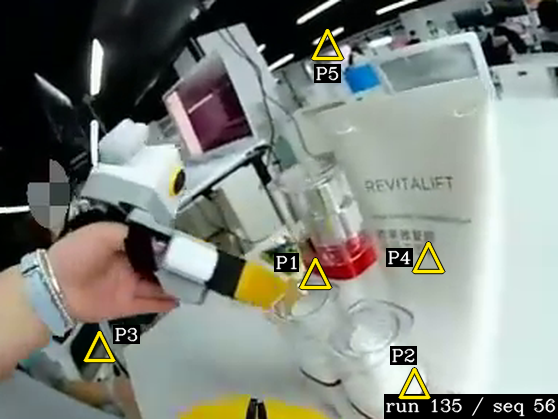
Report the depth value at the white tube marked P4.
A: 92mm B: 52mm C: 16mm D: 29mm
A
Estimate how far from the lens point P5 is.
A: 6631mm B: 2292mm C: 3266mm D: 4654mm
D
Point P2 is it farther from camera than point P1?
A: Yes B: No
B
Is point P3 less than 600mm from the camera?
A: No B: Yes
A
